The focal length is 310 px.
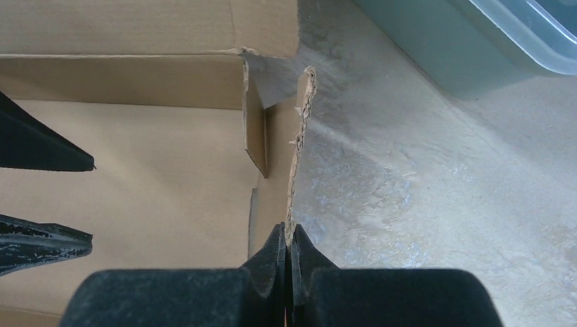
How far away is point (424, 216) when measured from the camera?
233mm

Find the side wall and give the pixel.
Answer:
(301,122)

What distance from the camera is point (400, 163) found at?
0.238 metres

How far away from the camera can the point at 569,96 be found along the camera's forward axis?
0.231 meters

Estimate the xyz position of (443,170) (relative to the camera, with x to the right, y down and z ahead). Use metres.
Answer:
(0.121, 0.006, 0.235)

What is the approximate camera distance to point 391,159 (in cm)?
23.9

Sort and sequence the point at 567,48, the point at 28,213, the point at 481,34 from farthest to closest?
the point at 28,213 > the point at 481,34 > the point at 567,48

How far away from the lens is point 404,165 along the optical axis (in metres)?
0.238

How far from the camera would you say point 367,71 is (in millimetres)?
245

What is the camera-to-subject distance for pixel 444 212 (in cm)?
23.2

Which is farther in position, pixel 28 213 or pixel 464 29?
pixel 28 213

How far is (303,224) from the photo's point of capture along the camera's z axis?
241 mm

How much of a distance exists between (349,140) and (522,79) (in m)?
0.116

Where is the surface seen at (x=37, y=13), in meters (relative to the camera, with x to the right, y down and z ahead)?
(-0.148, -0.089, 0.182)

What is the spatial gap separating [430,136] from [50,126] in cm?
31.5

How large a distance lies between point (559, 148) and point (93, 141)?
37.3cm

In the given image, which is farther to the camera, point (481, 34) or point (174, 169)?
point (174, 169)

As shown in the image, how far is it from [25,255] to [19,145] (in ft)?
0.181
